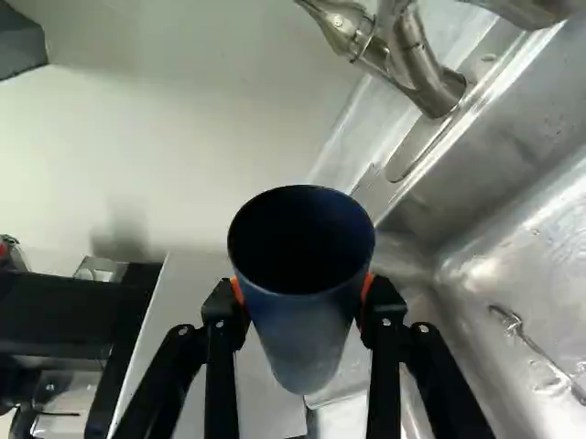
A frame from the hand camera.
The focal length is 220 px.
Input: Is the gap between the camera and the spot at pixel x=202, y=420 smaller than 0.2 m? (yes/no)
Output: No.
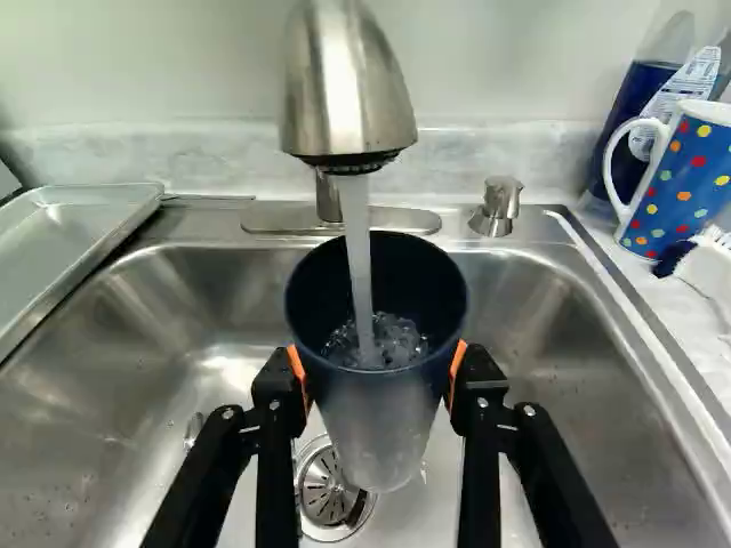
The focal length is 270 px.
Input: Is the gap between the camera and the spot at pixel x=586, y=410 smaller than 0.19 m? (yes/no)
Output: No.
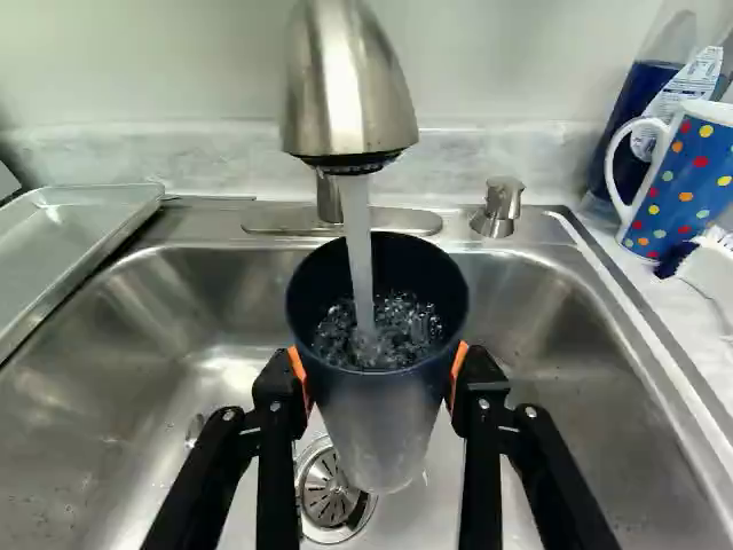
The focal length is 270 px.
Input: Is the gap between the camera and the spot at pixel x=648, y=296 smaller than 0.6 m? (yes/no)
Output: Yes.
